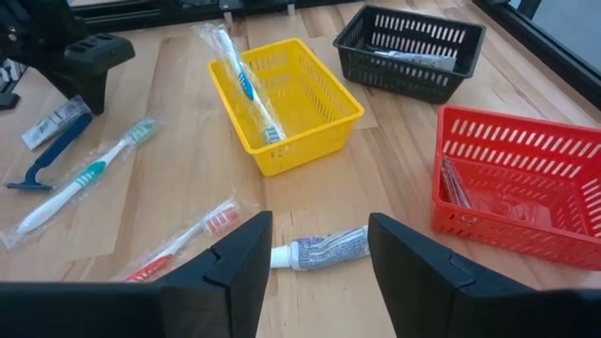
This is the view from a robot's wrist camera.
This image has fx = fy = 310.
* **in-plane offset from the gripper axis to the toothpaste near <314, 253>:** right: 0.2 cm, down: 8.9 cm
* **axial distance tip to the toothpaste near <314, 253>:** 10.6 cm
